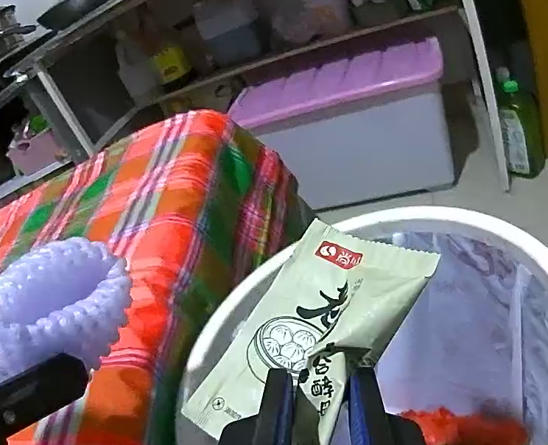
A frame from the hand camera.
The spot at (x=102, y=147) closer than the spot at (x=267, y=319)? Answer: No
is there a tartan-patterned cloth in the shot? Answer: Yes, a tartan-patterned cloth is visible on the left.
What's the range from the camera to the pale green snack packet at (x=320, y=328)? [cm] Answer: 13.6 cm
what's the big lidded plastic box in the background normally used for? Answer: storing household items
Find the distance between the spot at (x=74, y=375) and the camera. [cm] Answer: 15.8 cm
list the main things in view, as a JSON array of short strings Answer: ["packet", "gripper", "round white-rimmed container", "plaid cloth", "storage box with lid", "shelves", "bottle", "pale lavender bumpy ring-shaped item", "red item"]
